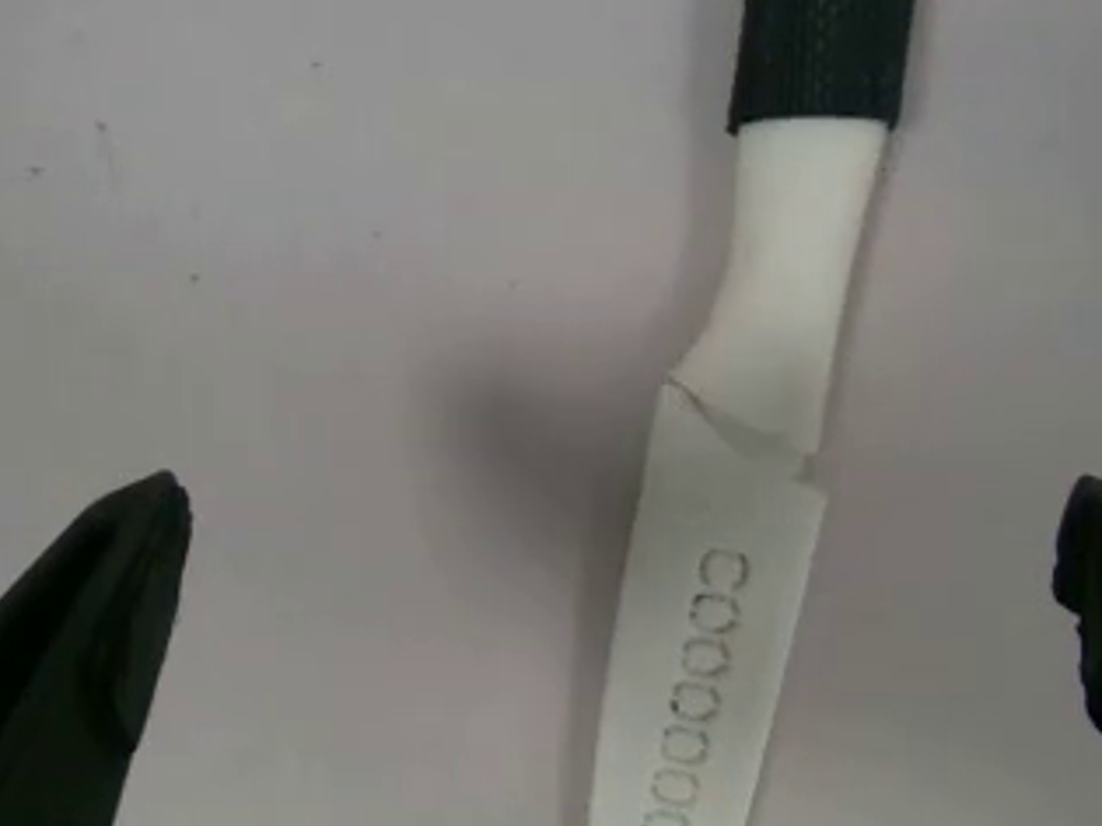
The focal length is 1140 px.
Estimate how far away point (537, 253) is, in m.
0.161
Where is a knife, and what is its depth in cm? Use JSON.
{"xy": [732, 498], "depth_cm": 16.4}
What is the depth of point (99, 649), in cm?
9.6
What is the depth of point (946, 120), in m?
0.152
